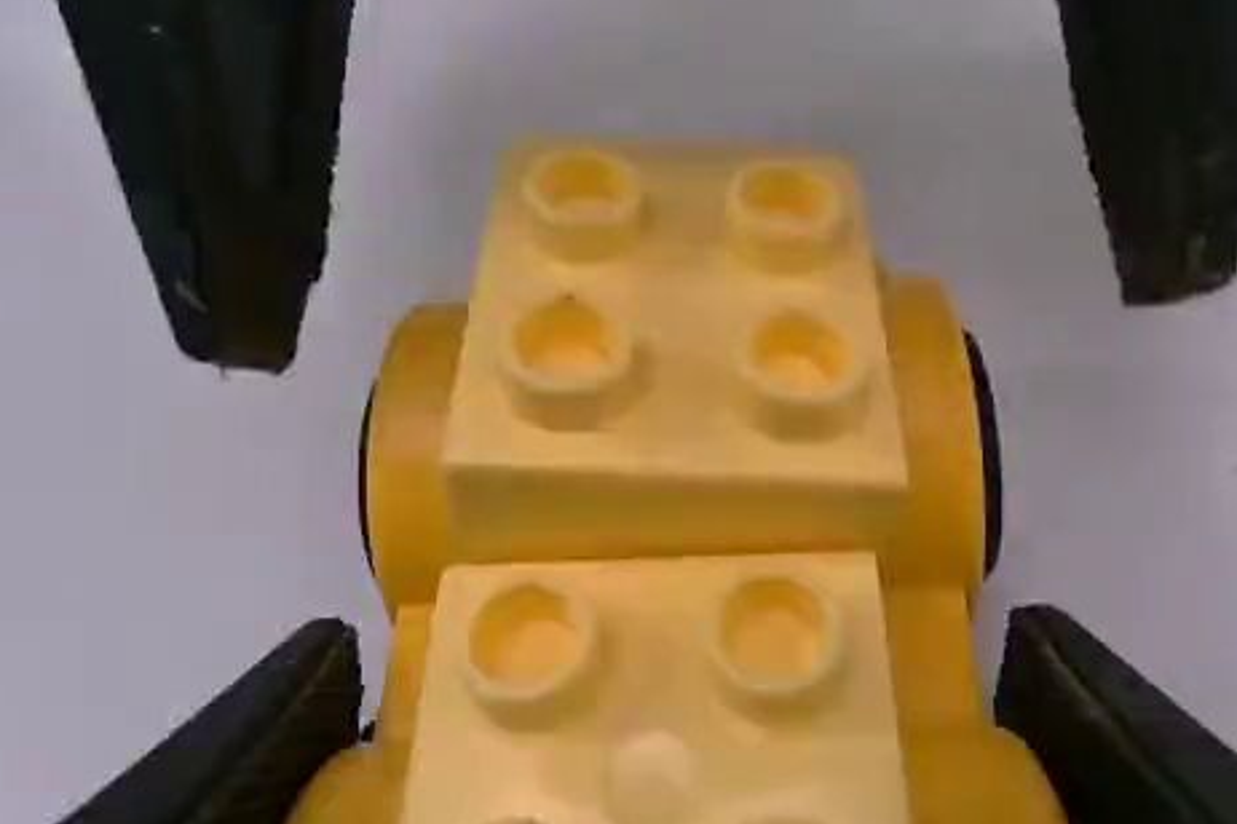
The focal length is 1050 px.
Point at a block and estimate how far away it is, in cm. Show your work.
Position in the image: (657, 739)
Edges: (416, 737), (898, 737)
Span in the image = 898 - 416 = 482 px
Physical span ≈ 3.1 cm
Distance = focal length · physical span / span in the image = 1050 · 3.1 / 482 = 6.8 cm
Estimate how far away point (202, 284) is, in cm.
8.3
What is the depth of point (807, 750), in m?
0.066
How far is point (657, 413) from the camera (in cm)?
7.6
